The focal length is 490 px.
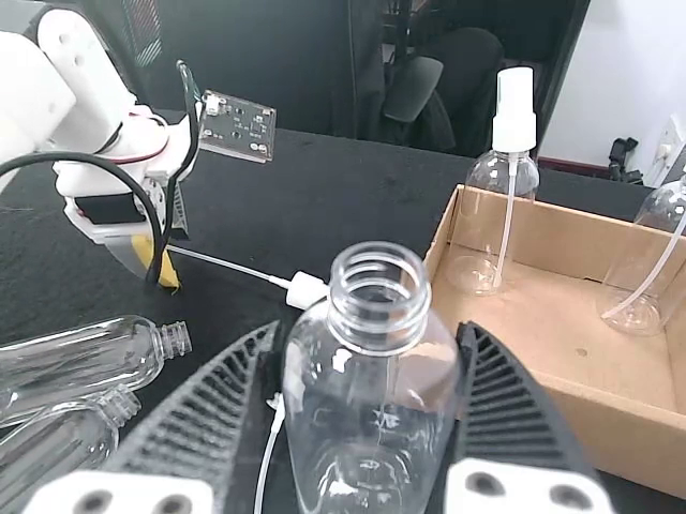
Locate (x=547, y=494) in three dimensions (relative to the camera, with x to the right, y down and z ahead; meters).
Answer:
(0.031, 0.036, 0.072)

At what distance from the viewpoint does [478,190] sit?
0.974 ft

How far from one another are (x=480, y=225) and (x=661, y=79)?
1319 millimetres

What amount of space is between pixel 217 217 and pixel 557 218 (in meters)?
0.258

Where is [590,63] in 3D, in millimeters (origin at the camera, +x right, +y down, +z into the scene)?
(700, -517, 1354)

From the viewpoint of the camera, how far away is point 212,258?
36.0 centimetres

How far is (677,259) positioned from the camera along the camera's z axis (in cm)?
31.2

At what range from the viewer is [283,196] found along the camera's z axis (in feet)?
1.386

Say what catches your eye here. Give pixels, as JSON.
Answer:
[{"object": "clear bottle", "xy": [370, 365]}, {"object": "upright uncapped bottle", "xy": [370, 283]}]

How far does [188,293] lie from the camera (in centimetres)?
33.6

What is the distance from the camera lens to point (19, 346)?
28.9cm

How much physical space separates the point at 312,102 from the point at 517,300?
0.519 metres

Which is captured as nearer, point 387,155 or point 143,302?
point 143,302

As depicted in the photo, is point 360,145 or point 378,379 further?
point 360,145

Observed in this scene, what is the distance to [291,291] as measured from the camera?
0.317 m

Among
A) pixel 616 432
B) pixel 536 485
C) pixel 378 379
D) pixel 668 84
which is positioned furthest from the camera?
pixel 668 84

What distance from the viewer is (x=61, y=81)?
21.8 centimetres
